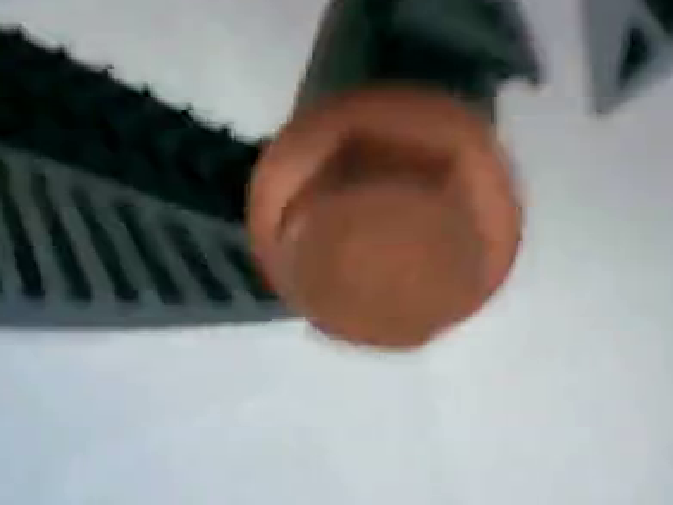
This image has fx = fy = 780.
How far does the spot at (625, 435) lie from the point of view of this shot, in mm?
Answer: It's about 251 mm away.
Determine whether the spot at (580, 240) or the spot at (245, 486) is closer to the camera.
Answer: The spot at (245, 486) sits closer.
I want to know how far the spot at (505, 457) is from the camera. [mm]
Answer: I'd estimate 245 mm.
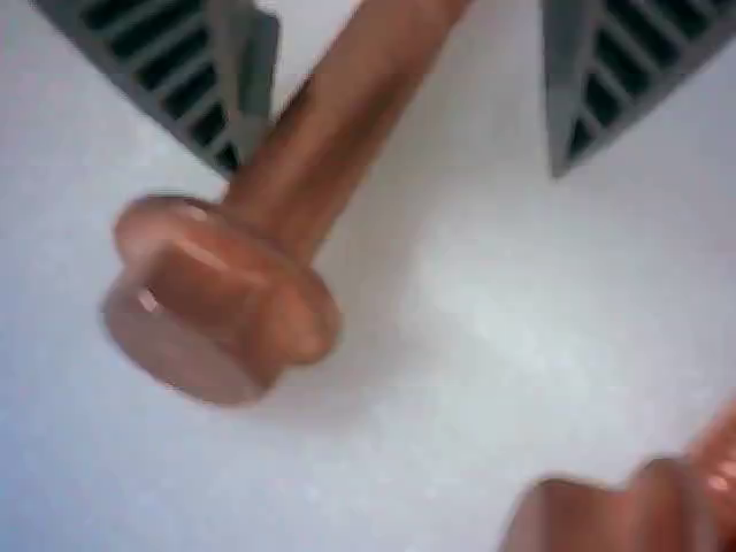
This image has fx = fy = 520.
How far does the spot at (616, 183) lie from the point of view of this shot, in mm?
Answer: It's about 127 mm away.
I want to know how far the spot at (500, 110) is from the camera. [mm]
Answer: I'd estimate 120 mm.
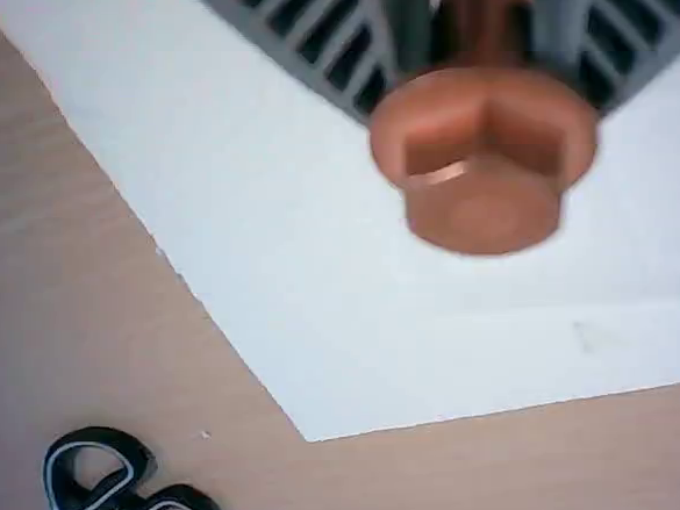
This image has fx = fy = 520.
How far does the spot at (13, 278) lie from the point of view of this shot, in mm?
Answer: It's about 237 mm away.
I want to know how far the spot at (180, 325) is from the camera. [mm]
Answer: I'd estimate 243 mm.
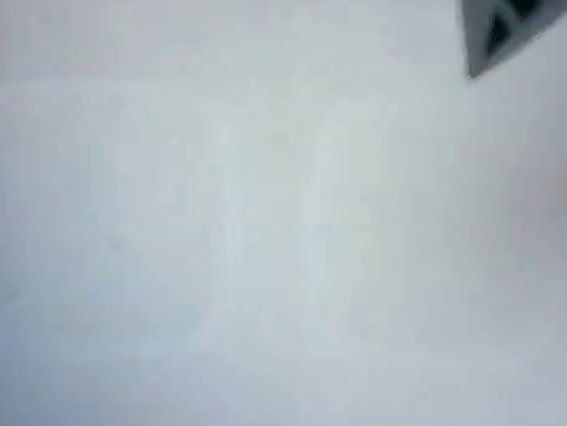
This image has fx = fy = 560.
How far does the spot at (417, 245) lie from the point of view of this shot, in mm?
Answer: It's about 244 mm away.
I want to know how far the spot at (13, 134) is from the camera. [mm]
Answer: I'd estimate 256 mm.
